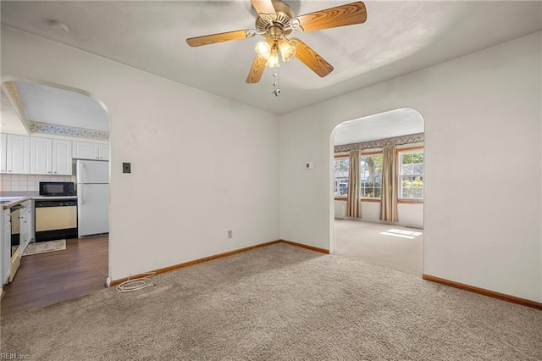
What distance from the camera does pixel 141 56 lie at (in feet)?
8.08

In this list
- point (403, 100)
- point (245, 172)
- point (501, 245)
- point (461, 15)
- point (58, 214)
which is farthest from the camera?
point (58, 214)

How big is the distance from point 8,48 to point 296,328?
11.5ft

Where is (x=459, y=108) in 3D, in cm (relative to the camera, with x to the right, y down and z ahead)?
(213, -81, 252)

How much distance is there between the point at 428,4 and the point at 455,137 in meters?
1.48

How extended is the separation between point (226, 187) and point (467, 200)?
3.12m

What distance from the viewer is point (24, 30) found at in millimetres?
2045

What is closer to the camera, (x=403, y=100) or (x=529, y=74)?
(x=529, y=74)

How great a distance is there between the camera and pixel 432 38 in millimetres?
2166

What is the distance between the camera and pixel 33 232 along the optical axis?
14.6 ft

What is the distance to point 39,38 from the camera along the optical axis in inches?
84.4

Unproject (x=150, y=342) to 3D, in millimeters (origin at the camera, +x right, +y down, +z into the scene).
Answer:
(-879, 1181, 1624)

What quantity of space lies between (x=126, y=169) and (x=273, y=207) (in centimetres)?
259

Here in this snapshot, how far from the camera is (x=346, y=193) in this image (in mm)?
7719

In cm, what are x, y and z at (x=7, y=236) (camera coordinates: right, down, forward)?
(-299, 63, 253)

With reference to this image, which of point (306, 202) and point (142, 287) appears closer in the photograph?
point (142, 287)

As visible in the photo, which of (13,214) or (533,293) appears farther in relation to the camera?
(13,214)

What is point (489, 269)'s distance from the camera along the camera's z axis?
7.63 feet

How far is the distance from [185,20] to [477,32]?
267cm

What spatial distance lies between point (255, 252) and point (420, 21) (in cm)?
354

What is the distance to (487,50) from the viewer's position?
2354 millimetres

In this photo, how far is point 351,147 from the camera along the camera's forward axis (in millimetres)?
7516

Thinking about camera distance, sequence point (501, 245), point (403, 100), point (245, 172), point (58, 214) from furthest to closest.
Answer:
point (58, 214)
point (245, 172)
point (403, 100)
point (501, 245)
